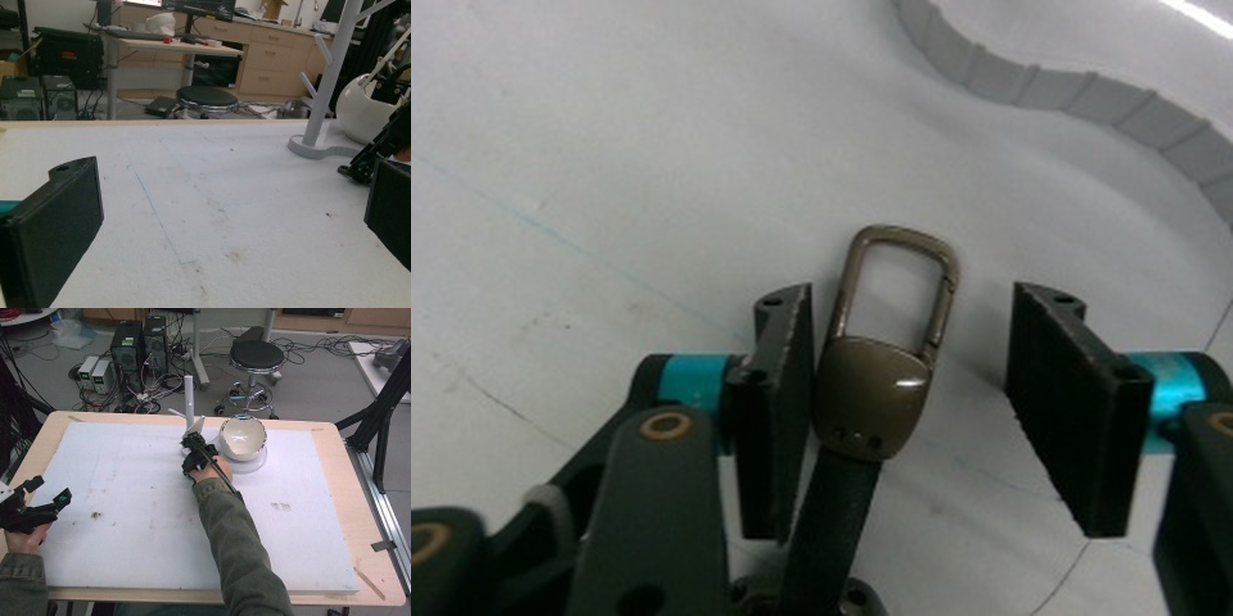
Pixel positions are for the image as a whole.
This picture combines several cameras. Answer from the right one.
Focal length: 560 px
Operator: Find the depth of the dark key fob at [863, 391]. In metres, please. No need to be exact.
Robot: 0.10m.
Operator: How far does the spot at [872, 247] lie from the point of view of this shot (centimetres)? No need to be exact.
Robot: 11cm.
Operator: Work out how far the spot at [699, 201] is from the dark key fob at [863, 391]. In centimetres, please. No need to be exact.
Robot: 5cm.
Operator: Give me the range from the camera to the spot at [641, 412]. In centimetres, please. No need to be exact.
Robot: 7cm.
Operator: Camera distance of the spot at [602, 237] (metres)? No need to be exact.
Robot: 0.11m.
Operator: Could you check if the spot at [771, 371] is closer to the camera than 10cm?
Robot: Yes.
